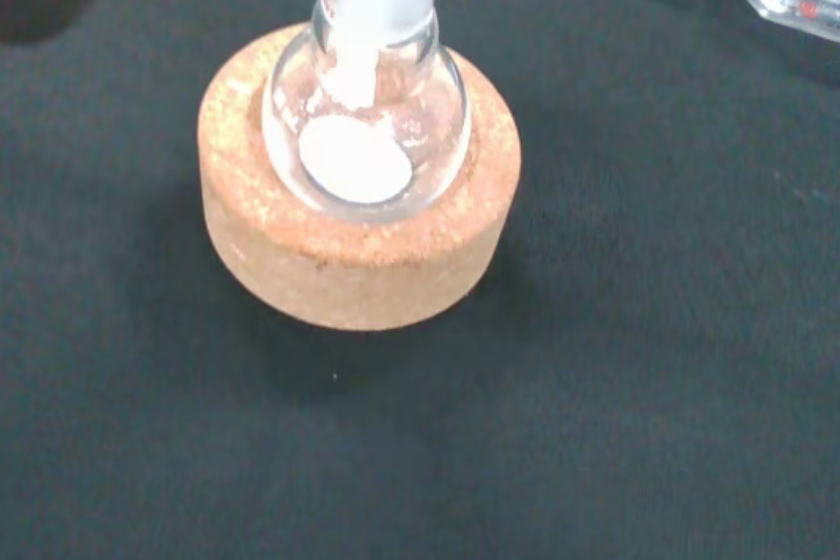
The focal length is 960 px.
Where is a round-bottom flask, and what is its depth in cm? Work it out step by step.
Location: (365, 99)
Endpoints: (265, 95), (466, 95)
Size in pixels = 466 - 265 = 201 px
True size: about 4.8 cm
Distance from the camera = focal length * true size / size in pixels = 960 * 4.8 / 201 = 22.9 cm
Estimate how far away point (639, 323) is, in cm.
25.5
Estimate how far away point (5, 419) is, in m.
0.213
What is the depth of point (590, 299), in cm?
25.6
